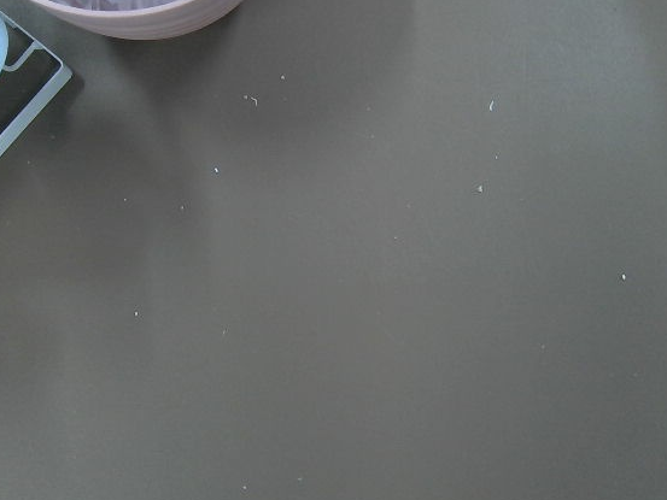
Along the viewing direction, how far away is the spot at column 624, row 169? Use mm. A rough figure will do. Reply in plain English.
Around 391 mm.
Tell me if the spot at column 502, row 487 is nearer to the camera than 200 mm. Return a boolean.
False
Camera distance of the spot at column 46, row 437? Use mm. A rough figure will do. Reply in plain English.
It's roughly 357 mm from the lens.
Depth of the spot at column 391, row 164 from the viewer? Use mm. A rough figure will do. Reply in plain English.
384 mm from the camera.
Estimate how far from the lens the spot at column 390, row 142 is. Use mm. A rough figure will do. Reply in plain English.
385 mm or so.
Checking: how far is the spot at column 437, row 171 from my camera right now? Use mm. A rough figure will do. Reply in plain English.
It's 385 mm away.
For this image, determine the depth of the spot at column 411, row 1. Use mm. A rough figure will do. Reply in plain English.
Roughly 396 mm from the viewpoint.
